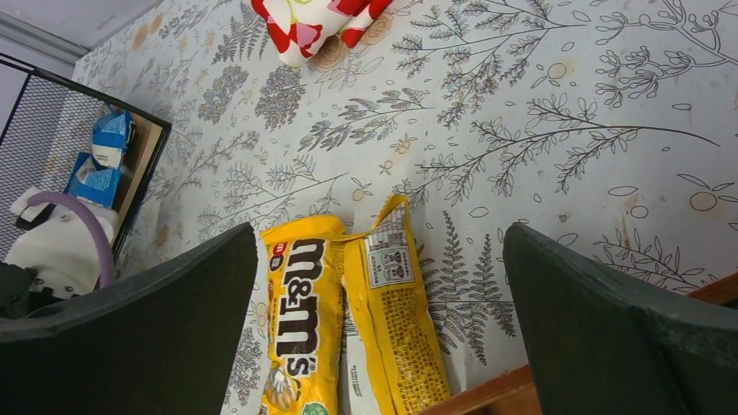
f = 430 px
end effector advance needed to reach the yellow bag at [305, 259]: 4.8 cm
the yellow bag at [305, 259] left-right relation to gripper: left
